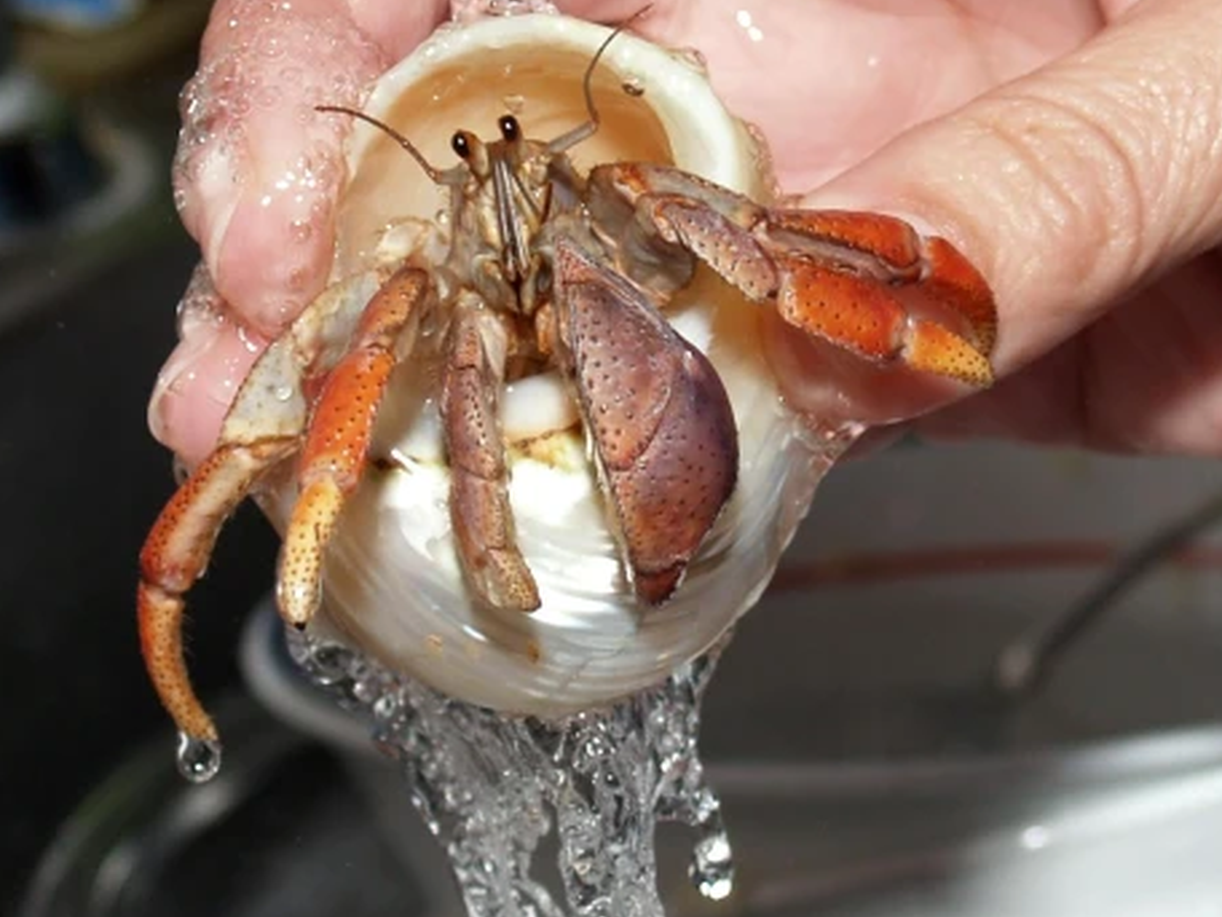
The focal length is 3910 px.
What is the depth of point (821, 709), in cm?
48.8
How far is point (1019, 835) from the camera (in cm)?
44.5
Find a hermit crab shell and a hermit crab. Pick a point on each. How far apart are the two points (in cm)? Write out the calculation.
Hermit crab shell: at (539, 414), depth ~ 33.2 cm
Hermit crab: at (550, 379), depth ~ 33.9 cm
Gap across the image ~ 0.3 cm
Depth gap = 33.9 - 33.2 = 0.7 cm
Total distance = sqrt(gap across the image**2 + depth gap**2) = sqrt(0.3**2 + 0.7**2) = 0.8 cm
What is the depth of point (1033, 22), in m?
0.395
